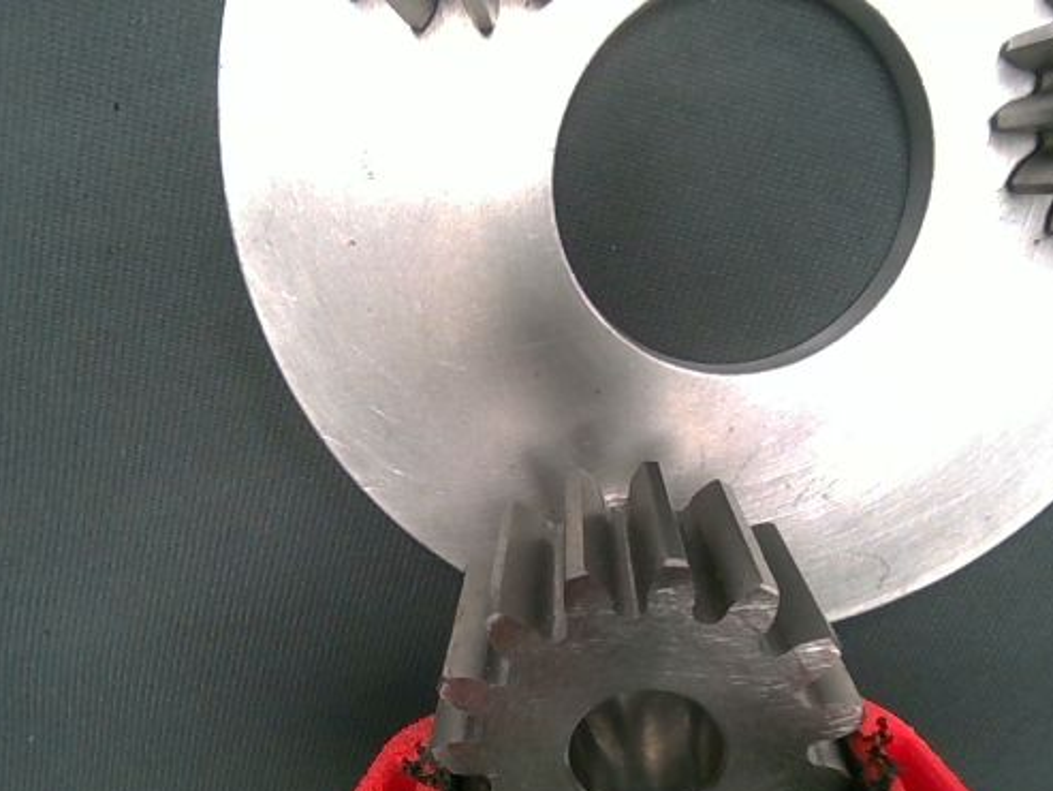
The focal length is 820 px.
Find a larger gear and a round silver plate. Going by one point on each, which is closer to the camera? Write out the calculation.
Larger gear: pixel (656, 618), depth ≈ 7.3 cm
Round silver plate: pixel (443, 351), depth ≈ 11.4 cm
Compare the depths: 7.3 < 11.4
Answer: larger gear
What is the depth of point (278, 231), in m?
0.107
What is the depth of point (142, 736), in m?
0.144
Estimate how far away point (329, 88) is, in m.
0.101
